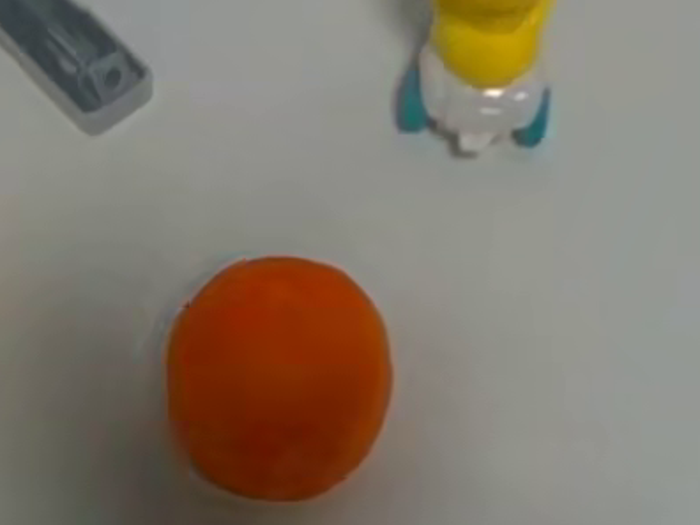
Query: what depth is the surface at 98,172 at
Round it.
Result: 45 cm
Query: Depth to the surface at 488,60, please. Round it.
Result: 42 cm
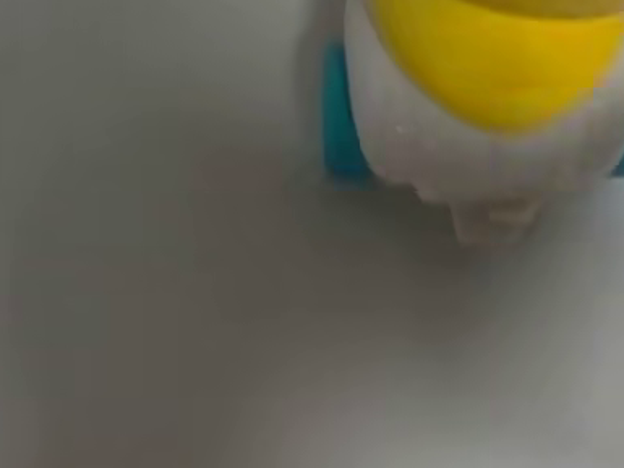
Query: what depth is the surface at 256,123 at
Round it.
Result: 21 cm
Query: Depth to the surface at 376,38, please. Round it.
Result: 16 cm
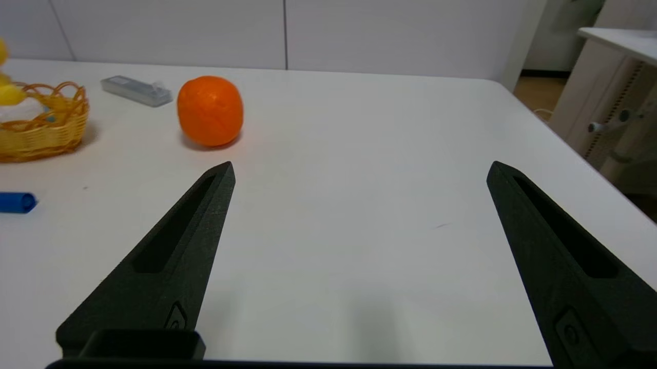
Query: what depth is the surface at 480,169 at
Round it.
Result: 38 cm
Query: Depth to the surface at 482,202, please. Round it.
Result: 33 cm
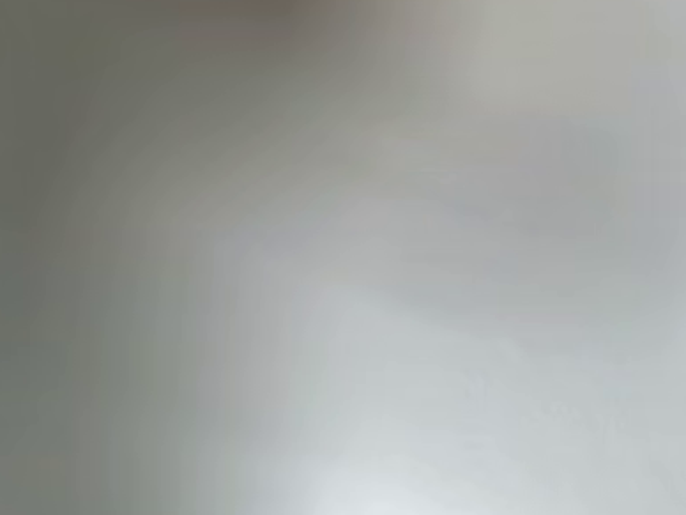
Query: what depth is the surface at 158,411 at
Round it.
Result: 27 cm
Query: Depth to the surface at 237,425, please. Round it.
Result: 27 cm
